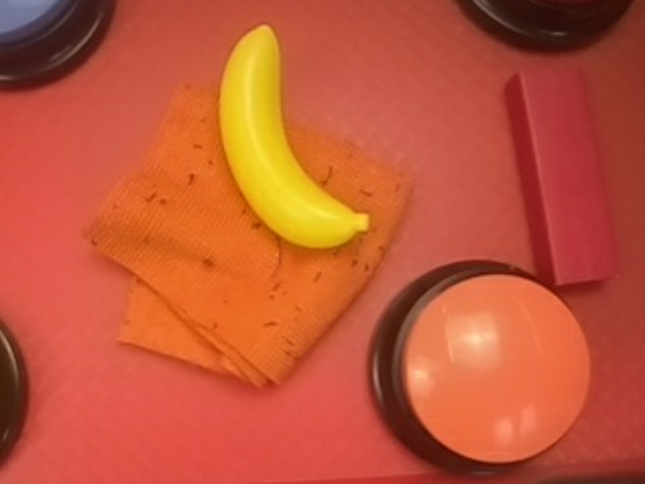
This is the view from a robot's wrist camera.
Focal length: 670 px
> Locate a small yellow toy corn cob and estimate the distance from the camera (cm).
This photo doesn't show any small yellow toy corn cob.
> Locate an orange button with one point.
x=495, y=369
> Locate a red block with one point.
x=558, y=177
> Determine whether the spot at x=617, y=51 is positioned farther from the camera than the orange cloth at x=247, y=247. (Y/N)
Y
> Work out how far the spot at x=383, y=354 is from the camera's viewpoint. (Unit: cm)
Approx. 26.7 cm
